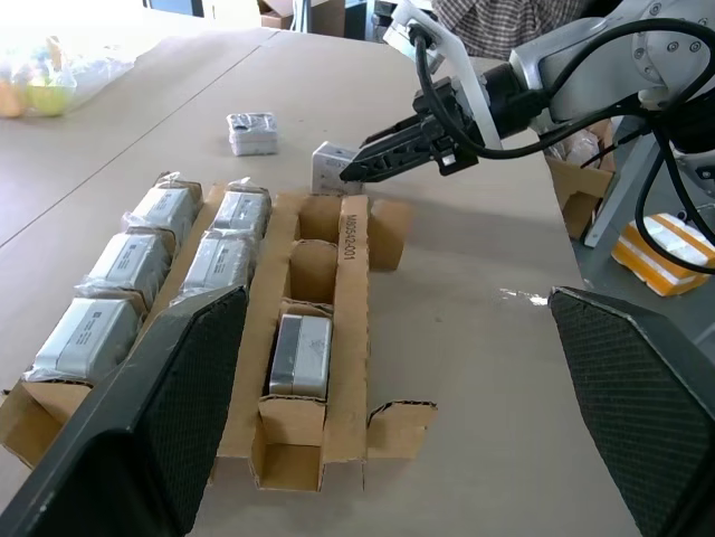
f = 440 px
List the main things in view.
Robot arm, black gripper fingers, cardboard dividers, silver-grey boxy items, plastic wrap, table, striped package

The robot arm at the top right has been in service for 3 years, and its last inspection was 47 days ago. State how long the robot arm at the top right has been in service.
The robot arm has been in service for 3 years.

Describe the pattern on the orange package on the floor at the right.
It has orange and white stripes.

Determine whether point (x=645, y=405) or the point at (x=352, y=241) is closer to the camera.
Point (x=645, y=405).

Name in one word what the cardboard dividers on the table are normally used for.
Packaging

